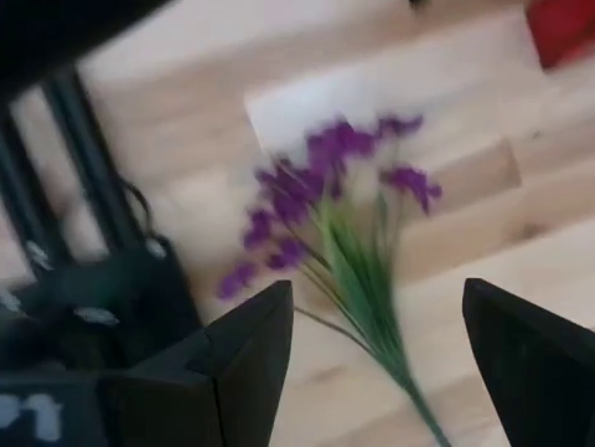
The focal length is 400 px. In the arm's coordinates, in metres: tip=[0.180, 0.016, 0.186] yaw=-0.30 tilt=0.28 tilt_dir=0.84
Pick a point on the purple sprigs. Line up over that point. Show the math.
Purple sprigs: pixel (337, 222)
Where the gripper would land: (329, 228)
Gap right in the image ≈ 0.007 m
Gap up in the image ≈ 0.004 m
Image right, in the arm's axes = (cos(yaw), sin(yaw)) = (cos(-0.30), sin(-0.30)) = (0.955, -0.296)
Image up, in the arm's axes = (-sin(yaw), cos(yaw)) = (0.296, 0.955)
Move = gap right × image right + gap up × image up = 0.007 × (0.955, -0.296) + 0.004 × (0.296, 0.955) = (0.008, 0.002) m
Goal = tip + move = (0.180, 0.016) + (0.008, 0.002) = (0.188, 0.018) m
Length of the move = √(0.008² + 0.002²) = 0.008 m
Lined up before moving (within 0.02 m)? 0.008 < 0.02, so yes
